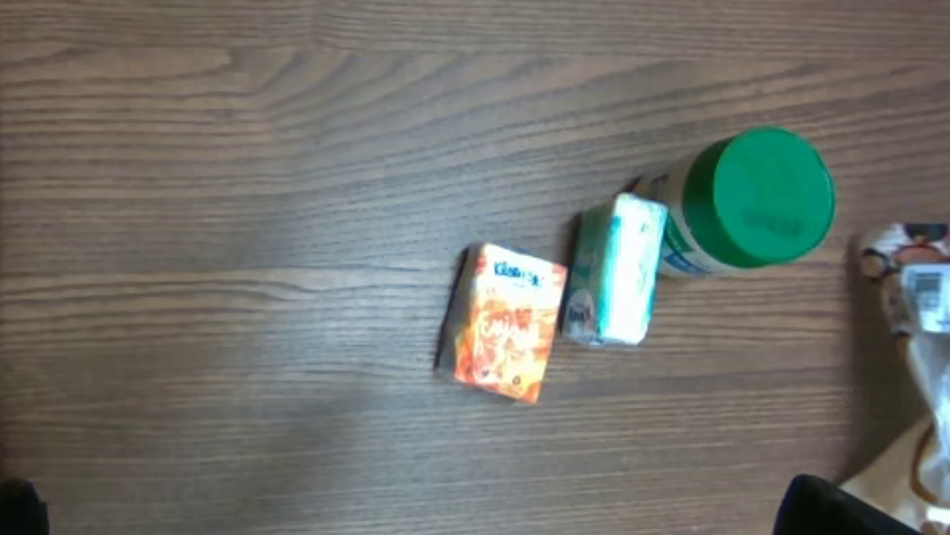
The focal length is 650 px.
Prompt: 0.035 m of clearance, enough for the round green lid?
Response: No.

